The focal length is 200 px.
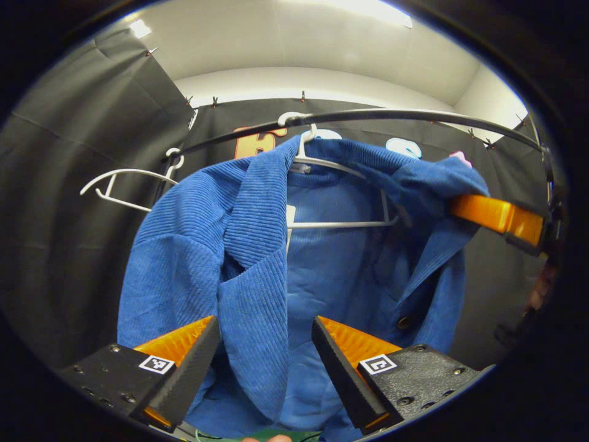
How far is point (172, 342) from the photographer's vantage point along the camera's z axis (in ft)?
0.262

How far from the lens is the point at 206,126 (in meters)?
0.927

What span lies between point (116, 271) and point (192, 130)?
952mm

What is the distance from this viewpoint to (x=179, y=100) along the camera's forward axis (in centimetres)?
77.1

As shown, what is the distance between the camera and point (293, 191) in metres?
0.261

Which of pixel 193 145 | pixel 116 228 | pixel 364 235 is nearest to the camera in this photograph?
pixel 364 235

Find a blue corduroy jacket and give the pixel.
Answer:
(183, 245)

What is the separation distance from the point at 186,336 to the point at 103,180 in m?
0.724

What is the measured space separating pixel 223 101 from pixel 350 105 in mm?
799

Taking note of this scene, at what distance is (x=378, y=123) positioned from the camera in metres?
0.845

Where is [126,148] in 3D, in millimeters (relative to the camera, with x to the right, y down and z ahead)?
(-646, -338, 509)

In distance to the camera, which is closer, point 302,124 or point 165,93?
point 302,124

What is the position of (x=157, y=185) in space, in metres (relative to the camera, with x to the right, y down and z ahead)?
(-0.642, -0.196, 0.751)

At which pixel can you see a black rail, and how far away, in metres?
(398, 115), 0.204 metres

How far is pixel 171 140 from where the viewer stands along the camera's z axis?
804 mm

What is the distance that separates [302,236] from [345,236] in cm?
5.8

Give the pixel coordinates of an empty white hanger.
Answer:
[122,183]

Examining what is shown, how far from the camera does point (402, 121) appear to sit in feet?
2.897

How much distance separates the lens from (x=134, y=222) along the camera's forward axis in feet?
1.999

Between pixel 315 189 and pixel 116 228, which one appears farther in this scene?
pixel 116 228
